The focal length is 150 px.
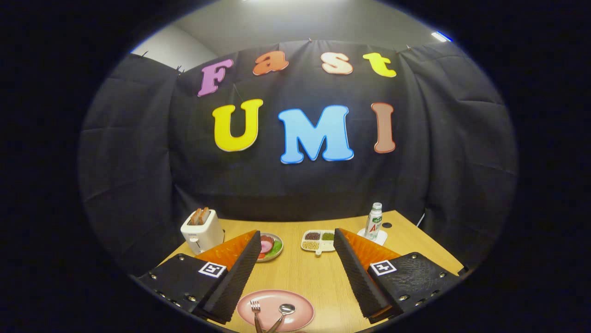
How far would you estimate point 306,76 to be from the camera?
22.54 inches

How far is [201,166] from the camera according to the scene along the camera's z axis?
0.705 meters

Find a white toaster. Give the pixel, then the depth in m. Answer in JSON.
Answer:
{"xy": [202, 230], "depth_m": 0.393}

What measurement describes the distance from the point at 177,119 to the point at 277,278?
1033mm

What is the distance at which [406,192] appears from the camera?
0.717 metres

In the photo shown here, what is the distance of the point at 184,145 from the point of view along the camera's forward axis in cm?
67.3

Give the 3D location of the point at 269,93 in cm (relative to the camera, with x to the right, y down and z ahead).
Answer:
(-13.7, -41.8, 60.3)

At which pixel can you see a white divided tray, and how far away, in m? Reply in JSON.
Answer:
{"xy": [318, 241], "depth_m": 0.563}

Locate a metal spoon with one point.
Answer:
(283, 311)

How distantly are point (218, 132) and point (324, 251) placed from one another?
30.63 inches

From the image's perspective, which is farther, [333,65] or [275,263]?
[333,65]

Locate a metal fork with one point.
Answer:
(255, 309)

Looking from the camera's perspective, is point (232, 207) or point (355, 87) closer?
point (355, 87)

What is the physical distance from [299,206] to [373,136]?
544 mm

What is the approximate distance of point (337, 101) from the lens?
1.992ft

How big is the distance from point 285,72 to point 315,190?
0.678 metres

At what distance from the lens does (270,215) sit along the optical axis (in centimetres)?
77.6

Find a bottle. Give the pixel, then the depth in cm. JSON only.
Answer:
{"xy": [373, 221], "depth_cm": 51.3}

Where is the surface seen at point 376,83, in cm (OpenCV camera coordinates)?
(38.8, -51.4, 56.7)

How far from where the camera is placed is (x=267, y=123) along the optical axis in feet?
2.116

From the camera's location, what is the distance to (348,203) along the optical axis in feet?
2.468
